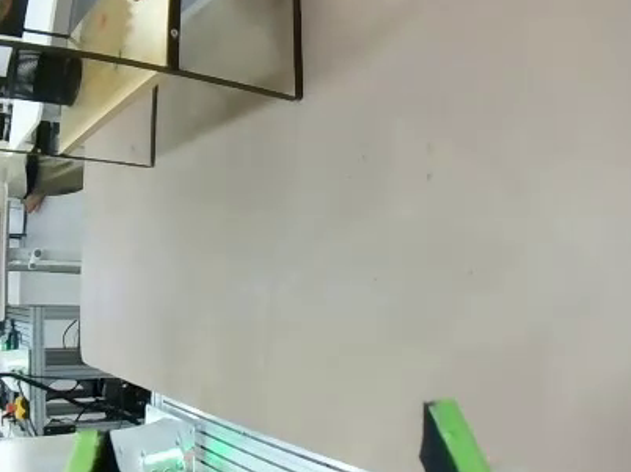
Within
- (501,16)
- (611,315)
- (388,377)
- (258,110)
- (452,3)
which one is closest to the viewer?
(611,315)

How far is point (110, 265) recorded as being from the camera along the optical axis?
1052mm

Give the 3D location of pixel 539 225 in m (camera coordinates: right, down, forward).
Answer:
(0.161, -0.009, 0.385)

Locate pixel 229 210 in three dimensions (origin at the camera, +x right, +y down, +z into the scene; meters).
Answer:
(-0.108, -0.032, 0.713)

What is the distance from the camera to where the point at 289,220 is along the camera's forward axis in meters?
0.614

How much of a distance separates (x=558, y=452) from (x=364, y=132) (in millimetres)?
329

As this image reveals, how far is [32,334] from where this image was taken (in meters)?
2.480

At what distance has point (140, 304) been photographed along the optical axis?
0.925 meters

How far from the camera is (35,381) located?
2.312 meters

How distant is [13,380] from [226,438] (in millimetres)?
2121

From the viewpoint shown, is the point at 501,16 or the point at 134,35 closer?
the point at 501,16

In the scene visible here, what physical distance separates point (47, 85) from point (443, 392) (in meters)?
0.663

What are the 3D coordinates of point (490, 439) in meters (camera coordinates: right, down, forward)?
(0.137, 0.154, 0.400)

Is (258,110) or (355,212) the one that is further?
(258,110)

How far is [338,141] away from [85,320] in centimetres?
85.0

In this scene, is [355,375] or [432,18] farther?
[355,375]

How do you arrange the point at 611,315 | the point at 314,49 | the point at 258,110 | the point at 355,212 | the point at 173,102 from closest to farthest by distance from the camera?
the point at 611,315
the point at 355,212
the point at 314,49
the point at 258,110
the point at 173,102

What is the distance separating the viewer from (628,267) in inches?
13.01

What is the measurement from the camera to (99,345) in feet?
3.550

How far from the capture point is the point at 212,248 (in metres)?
0.740

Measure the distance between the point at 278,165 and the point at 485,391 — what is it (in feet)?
1.134

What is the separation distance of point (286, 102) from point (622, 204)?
399 mm

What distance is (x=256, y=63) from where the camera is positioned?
0.685 meters
